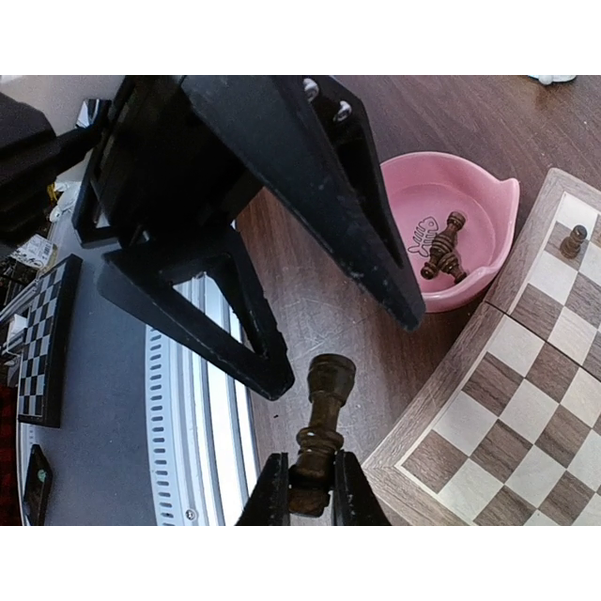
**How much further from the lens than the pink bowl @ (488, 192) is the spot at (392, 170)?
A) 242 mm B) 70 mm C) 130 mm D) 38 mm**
D

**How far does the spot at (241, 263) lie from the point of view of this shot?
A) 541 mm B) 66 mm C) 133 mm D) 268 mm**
C

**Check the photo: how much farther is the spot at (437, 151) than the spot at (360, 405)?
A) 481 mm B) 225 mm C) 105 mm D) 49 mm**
D

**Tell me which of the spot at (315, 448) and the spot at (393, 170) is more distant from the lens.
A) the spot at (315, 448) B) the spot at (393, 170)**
B

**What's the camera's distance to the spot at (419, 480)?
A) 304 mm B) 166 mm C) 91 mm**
B

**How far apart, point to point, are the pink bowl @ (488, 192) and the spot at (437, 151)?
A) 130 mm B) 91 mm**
B

